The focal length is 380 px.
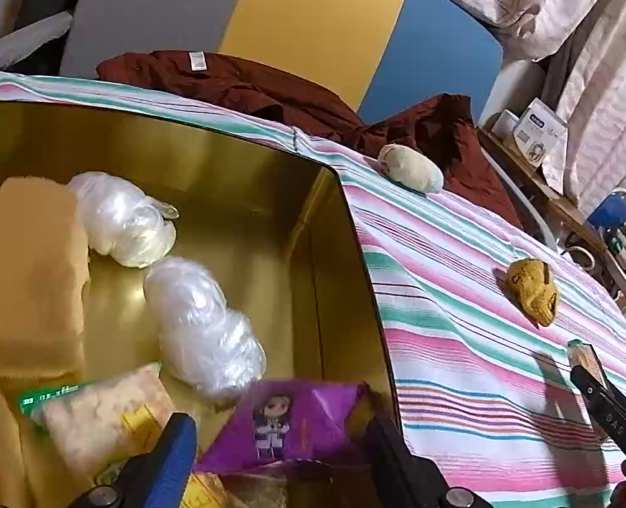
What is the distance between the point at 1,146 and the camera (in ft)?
0.656

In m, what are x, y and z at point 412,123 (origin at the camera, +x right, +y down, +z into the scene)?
(0.233, -0.312, 0.845)

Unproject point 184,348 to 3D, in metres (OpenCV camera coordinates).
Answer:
(-0.052, 0.038, 0.146)

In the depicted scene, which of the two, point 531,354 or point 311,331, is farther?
point 531,354

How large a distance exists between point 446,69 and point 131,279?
1038 mm

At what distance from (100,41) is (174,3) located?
193 mm

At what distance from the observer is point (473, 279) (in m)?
0.367

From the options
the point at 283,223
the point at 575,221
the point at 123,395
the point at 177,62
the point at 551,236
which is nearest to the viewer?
the point at 123,395

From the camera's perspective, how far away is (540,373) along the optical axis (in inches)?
12.24

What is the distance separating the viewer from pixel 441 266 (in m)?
0.348

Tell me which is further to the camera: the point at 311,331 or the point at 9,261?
the point at 311,331

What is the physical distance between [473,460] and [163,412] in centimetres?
18.3

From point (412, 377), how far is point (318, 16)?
872 millimetres

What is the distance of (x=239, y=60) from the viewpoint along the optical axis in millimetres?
807

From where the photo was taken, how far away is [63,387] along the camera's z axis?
0.111 m

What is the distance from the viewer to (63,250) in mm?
124

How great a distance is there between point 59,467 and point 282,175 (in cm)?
21.4

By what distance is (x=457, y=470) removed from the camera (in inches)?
7.30

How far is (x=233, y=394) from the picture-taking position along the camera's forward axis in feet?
0.502

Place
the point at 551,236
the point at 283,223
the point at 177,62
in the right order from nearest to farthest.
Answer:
the point at 283,223, the point at 177,62, the point at 551,236

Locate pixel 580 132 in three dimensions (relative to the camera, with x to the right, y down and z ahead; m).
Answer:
(1.028, -0.515, 1.158)

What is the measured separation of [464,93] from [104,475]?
116.3cm

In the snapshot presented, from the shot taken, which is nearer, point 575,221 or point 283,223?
point 283,223
